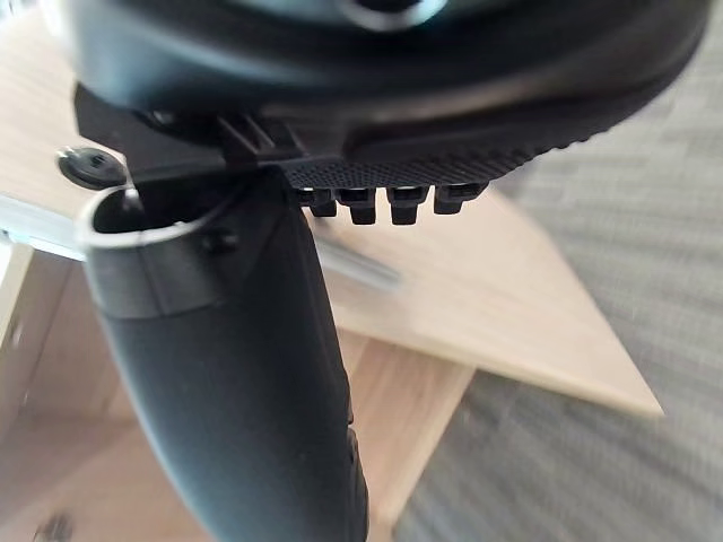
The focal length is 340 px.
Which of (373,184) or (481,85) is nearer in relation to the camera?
(481,85)

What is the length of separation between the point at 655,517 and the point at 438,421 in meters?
0.416

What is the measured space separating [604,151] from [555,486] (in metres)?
0.695

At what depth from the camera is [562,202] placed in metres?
0.798

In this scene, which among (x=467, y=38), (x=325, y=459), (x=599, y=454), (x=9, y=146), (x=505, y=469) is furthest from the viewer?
(x=505, y=469)

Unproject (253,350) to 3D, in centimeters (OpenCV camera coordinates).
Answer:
(-1.9, 1.2, 5.5)

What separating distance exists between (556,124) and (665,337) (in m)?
0.706

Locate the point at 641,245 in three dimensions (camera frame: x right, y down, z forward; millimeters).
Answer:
(512, -54, 648)

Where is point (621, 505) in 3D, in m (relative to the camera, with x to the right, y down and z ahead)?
(0.401, 0.367, 0.540)

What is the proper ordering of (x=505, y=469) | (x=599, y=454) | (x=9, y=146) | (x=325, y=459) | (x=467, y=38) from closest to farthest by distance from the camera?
(x=467, y=38) < (x=325, y=459) < (x=9, y=146) < (x=599, y=454) < (x=505, y=469)

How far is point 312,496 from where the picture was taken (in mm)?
64

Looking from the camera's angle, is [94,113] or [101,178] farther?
[101,178]

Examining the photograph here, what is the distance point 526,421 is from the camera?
27.07 inches

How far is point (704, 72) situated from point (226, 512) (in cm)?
101.8

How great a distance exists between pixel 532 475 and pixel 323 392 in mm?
755

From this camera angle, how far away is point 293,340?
6.0 centimetres

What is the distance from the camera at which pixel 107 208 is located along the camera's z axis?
0.171ft

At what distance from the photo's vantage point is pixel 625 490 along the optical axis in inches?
21.32

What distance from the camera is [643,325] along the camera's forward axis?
599 mm

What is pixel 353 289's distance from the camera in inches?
4.52

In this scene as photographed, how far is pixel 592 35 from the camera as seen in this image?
0.138ft

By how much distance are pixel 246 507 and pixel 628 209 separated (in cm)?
84.5
